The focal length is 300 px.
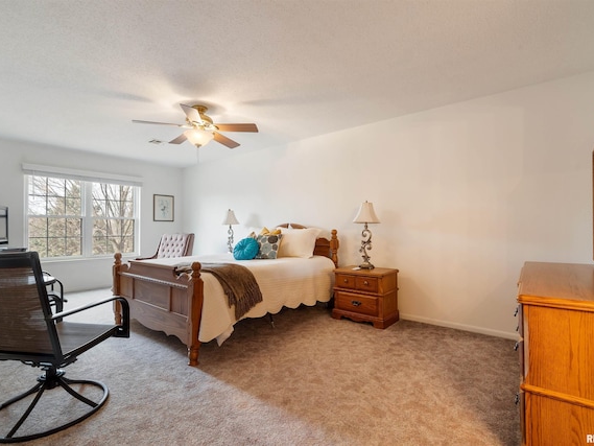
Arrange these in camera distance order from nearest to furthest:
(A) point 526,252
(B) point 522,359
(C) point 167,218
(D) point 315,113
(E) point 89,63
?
(B) point 522,359, (E) point 89,63, (A) point 526,252, (D) point 315,113, (C) point 167,218

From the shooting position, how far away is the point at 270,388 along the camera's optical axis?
2.06 m

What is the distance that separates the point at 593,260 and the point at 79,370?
4.13 metres

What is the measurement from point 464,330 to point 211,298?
261cm

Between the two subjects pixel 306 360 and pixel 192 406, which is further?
pixel 306 360

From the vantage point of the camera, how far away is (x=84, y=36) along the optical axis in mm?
2038

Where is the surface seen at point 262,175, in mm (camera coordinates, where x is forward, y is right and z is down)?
(5122, -591, -793)

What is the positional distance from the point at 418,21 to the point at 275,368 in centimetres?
263

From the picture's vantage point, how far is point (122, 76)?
8.47 ft

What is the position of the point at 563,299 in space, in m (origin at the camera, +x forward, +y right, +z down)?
(1.21, 1.02, 0.29)

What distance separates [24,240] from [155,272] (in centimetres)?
342

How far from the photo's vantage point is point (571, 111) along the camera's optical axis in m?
2.78

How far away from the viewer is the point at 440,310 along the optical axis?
3.41 meters

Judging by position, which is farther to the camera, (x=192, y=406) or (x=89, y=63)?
(x=89, y=63)

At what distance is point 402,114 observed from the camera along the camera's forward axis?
3.66m

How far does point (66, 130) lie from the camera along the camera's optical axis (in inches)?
157

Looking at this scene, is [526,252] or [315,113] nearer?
[526,252]

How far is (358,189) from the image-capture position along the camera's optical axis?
4.04 m

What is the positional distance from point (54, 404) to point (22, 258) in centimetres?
102

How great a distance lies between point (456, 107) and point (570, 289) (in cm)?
257

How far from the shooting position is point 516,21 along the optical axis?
2.03 m

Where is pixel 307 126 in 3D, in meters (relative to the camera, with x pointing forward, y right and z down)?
(4.03, 0.13, -1.27)

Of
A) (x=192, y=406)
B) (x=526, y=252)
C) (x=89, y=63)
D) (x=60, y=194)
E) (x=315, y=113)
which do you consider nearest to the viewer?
(x=192, y=406)
